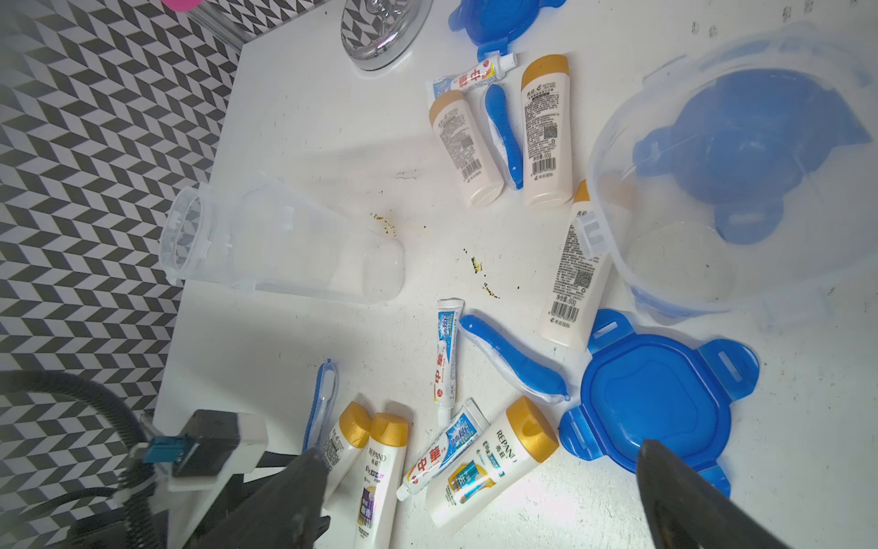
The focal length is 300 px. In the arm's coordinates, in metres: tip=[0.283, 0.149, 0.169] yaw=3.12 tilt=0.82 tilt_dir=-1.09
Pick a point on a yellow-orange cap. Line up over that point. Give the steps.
Yellow-orange cap: at (535, 431)
Where the gripper would land: (560, 407)
Offset right in the image: about -0.015 m
Offset up in the image: about -0.014 m
Image right, in the arm's axes = (cos(yaw), sin(yaw)) = (cos(3.12), sin(3.12)) = (-1.000, 0.022)
Image up, in the arm's axes = (-sin(yaw), cos(yaw)) = (-0.022, -1.000)
Move = offset right * image right + offset up * image up = -0.015 * (-1.000, 0.022) + (-0.014) * (-0.022, -1.000) = (0.015, 0.014) m
Target = tip + move = (0.283, 0.149) + (0.015, 0.014) = (0.298, 0.163) m
Length of the move = sqrt(0.015^2 + 0.014^2) = 0.021 m
Lined up before the move (within 0.02 m)? 0.021 >= 0.02, so no
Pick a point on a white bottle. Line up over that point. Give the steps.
White bottle: at (547, 75)
Where the gripper would land: (560, 407)
Offset right in the image: about 0.010 m (measured in the arm's xy plane; from this camera angle, the point appears left of the landing spot)
Offset up in the image: about 0.248 m
Image right, in the arm's axes = (cos(yaw), sin(yaw)) = (cos(3.12), sin(3.12)) = (-1.000, 0.022)
Image up, in the arm's axes = (-sin(yaw), cos(yaw)) = (-0.022, -1.000)
Move = offset right * image right + offset up * image up = 0.010 * (-1.000, 0.022) + 0.248 * (-0.022, -1.000) = (-0.015, -0.248) m
Target = tip + move = (0.283, 0.149) + (-0.015, -0.248) = (0.268, -0.099) m
Length of the move = sqrt((-0.015)^2 + (-0.248)^2) = 0.248 m
Lined up before the move (within 0.02 m)? 0.248 >= 0.02, so no
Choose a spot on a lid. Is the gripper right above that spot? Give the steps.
Lid: at (660, 390)
Where the gripper would land: (560, 407)
Offset right in the image: about 0.064 m
Offset up in the image: about 0.014 m
Image right, in the arm's axes = (cos(yaw), sin(yaw)) = (cos(3.12), sin(3.12)) = (-1.000, 0.022)
Image up, in the arm's axes = (-sin(yaw), cos(yaw)) = (-0.022, -1.000)
Move = offset right * image right + offset up * image up = 0.064 * (-1.000, 0.022) + 0.014 * (-0.022, -1.000) = (-0.064, -0.013) m
Target = tip + move = (0.283, 0.149) + (-0.064, -0.013) = (0.219, 0.136) m
Length of the move = sqrt((-0.064)^2 + (-0.013)^2) = 0.065 m
Lined up (within 0.02 m)? 0.065 >= 0.02, so no
